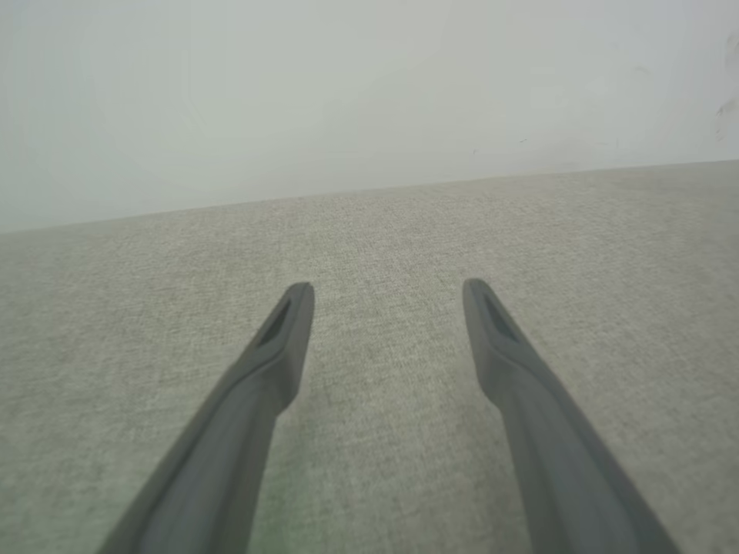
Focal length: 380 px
Identify whichever of point (x=425, y=93) and point (x=593, y=303) lies farther from the camera. Seen from the camera, of point (x=425, y=93) and point (x=593, y=303) the further one is point (x=425, y=93).
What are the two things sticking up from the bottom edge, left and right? the gripper's grey fingers
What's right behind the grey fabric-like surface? a plain white wall
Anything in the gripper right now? No, the jaws are open with nothing between them.
